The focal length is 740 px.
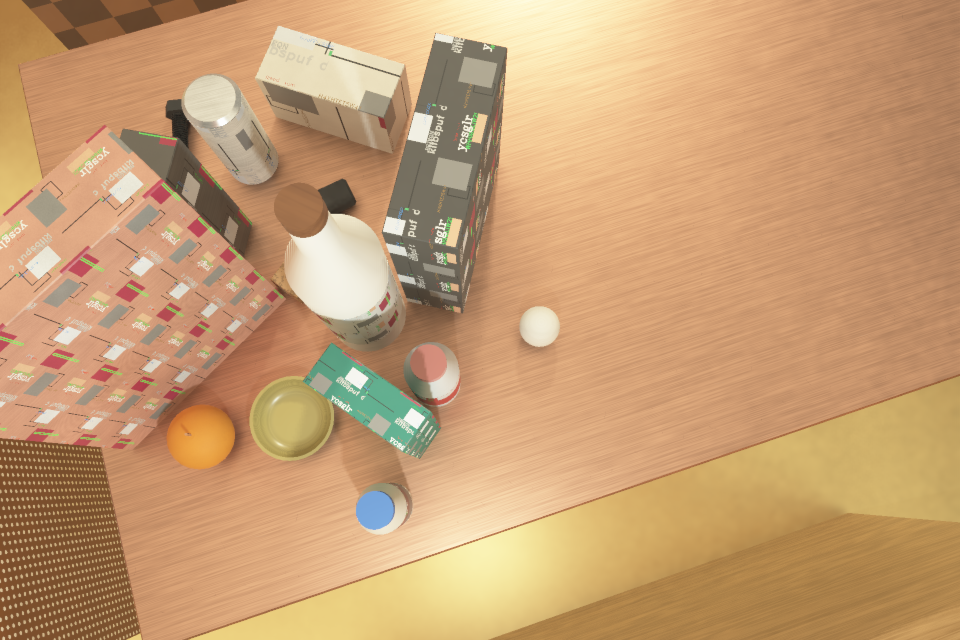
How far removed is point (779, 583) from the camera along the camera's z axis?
1.181 metres

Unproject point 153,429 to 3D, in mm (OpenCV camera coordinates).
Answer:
(-319, 107, 717)

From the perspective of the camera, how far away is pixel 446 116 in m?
0.559

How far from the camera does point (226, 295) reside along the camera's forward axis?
2.076 feet

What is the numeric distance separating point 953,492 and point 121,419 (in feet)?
5.313

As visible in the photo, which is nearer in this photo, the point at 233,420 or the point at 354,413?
the point at 354,413

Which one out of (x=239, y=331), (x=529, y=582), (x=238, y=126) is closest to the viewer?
(x=238, y=126)

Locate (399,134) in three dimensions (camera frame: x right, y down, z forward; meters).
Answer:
(-0.086, -0.197, 0.781)

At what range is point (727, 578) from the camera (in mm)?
1327

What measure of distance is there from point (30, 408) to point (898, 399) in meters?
1.632

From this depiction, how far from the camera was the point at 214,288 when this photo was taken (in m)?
0.606

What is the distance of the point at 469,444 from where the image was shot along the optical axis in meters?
0.716

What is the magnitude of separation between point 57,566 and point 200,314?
0.707 metres

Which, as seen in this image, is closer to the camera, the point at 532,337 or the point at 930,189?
the point at 532,337

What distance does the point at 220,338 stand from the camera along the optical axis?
687mm

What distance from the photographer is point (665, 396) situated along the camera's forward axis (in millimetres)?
727

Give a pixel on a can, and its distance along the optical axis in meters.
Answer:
(230,128), 0.655 meters

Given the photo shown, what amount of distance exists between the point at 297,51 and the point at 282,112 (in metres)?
0.075
